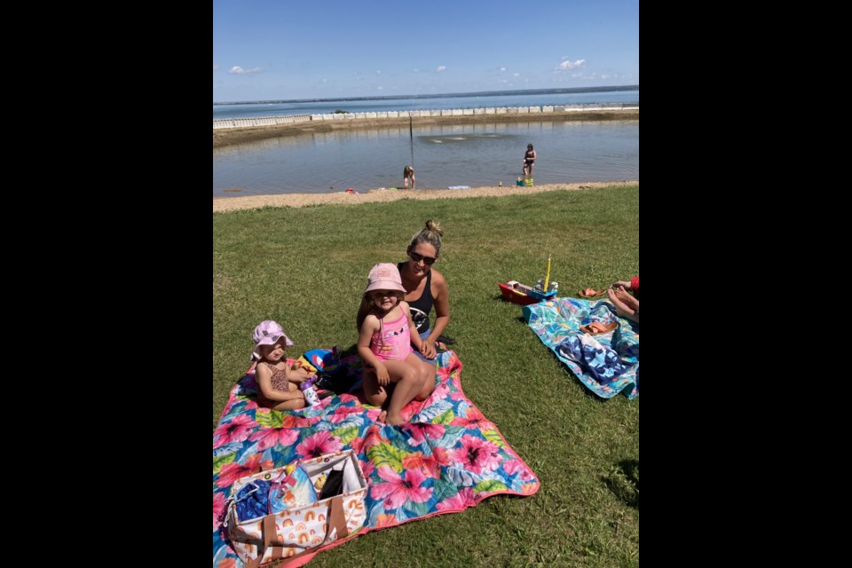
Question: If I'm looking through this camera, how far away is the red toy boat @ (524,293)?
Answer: Roughly 4.35 meters from the viewpoint.

